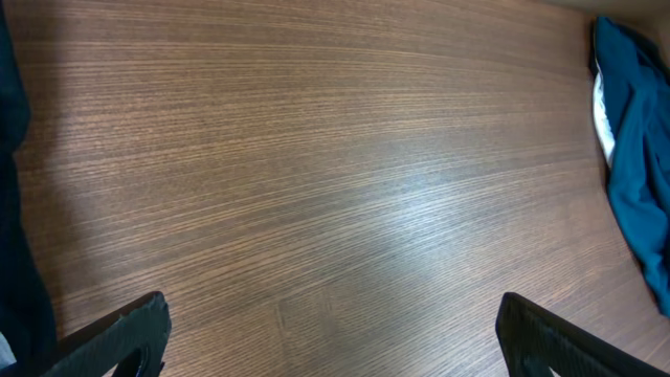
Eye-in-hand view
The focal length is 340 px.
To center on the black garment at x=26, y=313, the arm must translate left.
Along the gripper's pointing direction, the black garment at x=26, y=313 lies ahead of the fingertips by 0.04 m.
